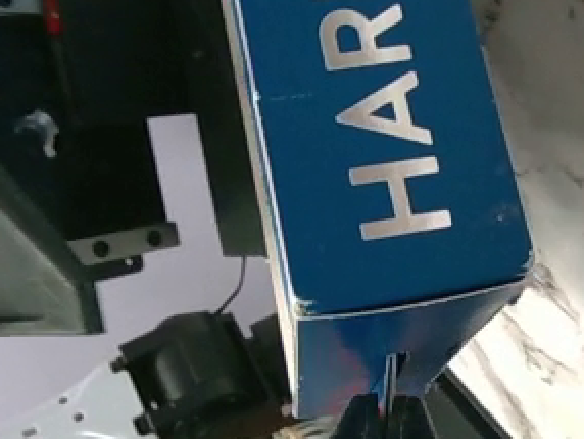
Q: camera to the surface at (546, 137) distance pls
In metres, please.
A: ~0.197 metres
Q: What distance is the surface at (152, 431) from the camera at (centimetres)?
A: ~49.8 centimetres
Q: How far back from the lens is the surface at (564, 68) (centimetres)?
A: ~17.6 centimetres
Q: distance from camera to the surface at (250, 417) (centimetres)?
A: ~51.4 centimetres
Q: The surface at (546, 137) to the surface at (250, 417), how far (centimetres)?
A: ~36.1 centimetres
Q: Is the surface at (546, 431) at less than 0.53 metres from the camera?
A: Yes
